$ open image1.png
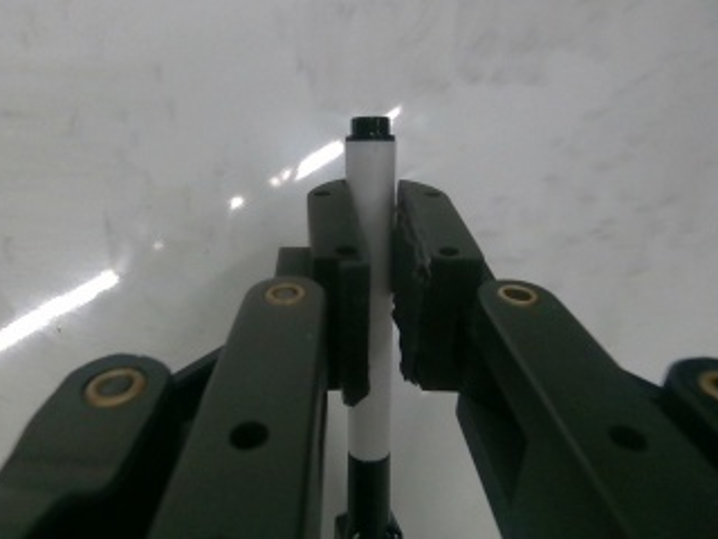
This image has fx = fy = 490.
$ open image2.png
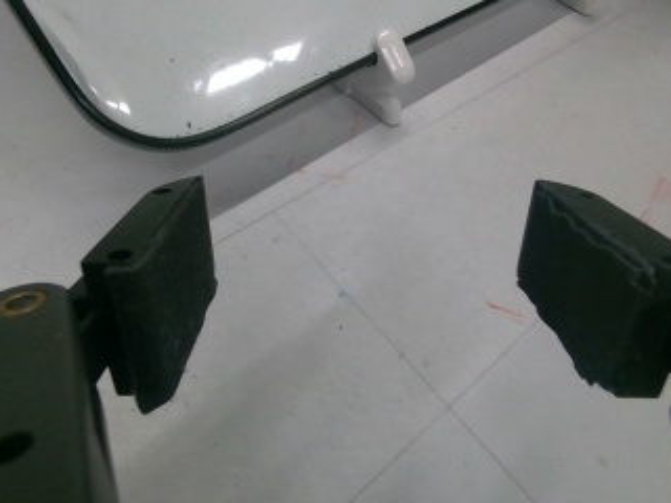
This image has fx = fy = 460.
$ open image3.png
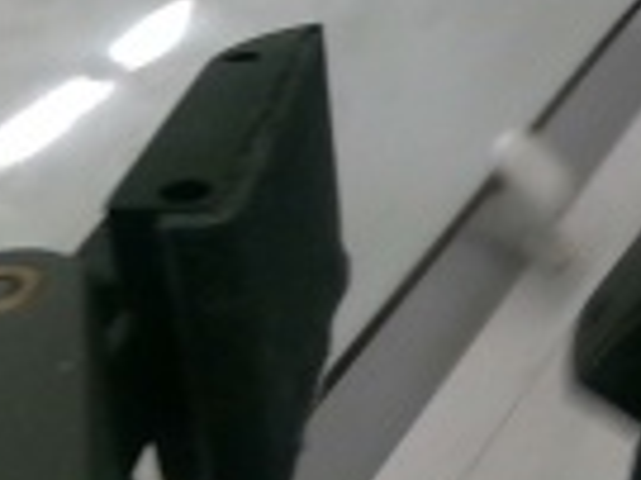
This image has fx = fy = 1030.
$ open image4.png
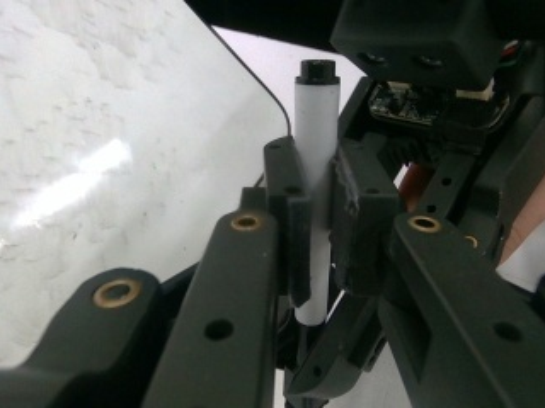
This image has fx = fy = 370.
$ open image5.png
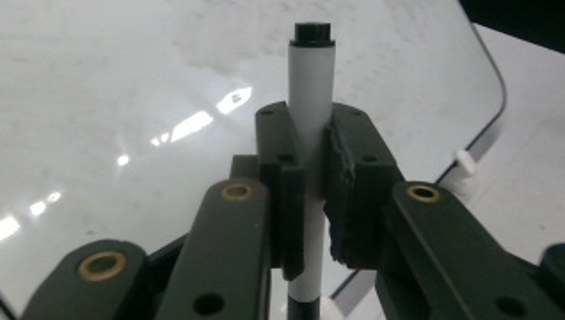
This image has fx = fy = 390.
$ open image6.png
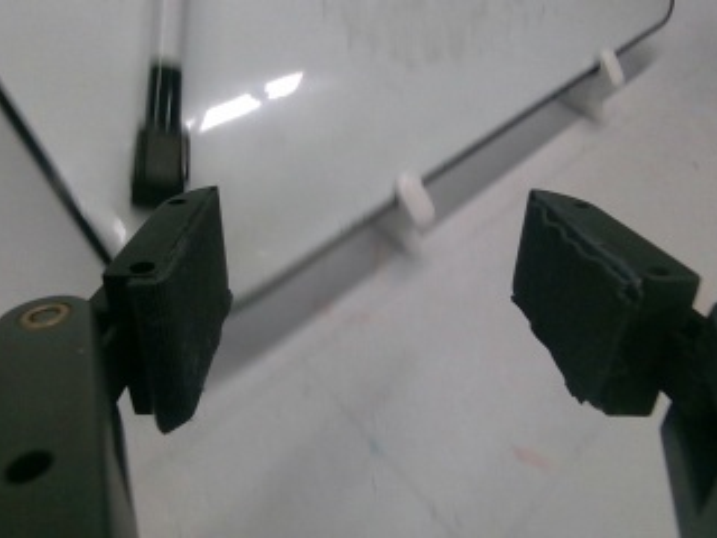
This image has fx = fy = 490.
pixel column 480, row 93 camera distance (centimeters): 23.3
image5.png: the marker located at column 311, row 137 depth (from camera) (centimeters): 10.6
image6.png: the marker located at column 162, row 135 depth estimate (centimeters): 15.1
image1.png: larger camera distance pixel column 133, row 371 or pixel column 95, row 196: pixel column 95, row 196
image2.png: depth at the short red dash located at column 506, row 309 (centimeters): 16.1
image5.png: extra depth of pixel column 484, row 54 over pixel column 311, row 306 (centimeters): 23.3
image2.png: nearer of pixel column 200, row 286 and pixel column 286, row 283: pixel column 200, row 286
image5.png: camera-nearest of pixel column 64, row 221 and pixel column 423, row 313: pixel column 423, row 313
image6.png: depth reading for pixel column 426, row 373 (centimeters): 19.2
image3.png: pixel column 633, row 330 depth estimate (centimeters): 14.8
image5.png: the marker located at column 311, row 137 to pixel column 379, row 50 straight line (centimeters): 20.7
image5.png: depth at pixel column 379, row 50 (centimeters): 28.8
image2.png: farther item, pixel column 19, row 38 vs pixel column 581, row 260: pixel column 19, row 38
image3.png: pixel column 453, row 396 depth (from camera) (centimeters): 24.1
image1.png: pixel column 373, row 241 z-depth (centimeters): 10.8
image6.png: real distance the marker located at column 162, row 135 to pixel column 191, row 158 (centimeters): 1.2
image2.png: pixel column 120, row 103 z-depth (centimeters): 13.7
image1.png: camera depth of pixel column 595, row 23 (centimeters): 18.0
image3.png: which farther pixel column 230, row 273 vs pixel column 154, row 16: pixel column 154, row 16
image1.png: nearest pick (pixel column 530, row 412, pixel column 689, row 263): pixel column 530, row 412
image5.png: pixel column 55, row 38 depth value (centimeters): 18.1
